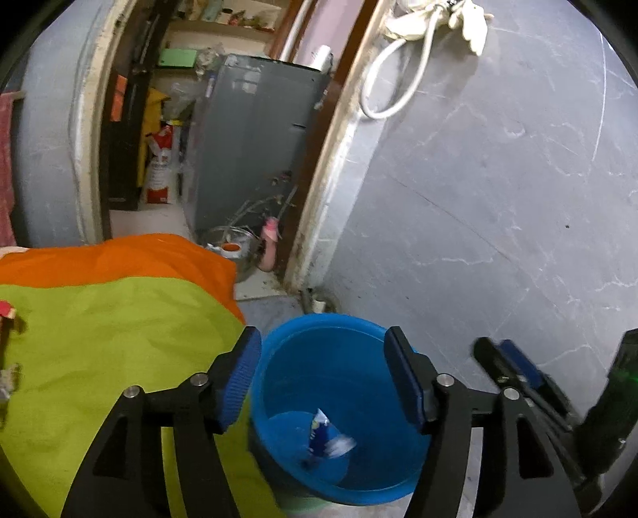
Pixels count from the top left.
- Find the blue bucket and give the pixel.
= (339, 359)
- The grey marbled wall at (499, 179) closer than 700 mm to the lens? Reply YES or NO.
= YES
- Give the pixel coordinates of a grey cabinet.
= (255, 140)
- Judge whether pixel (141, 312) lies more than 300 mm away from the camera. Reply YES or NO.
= NO
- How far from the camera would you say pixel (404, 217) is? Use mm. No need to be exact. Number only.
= 646
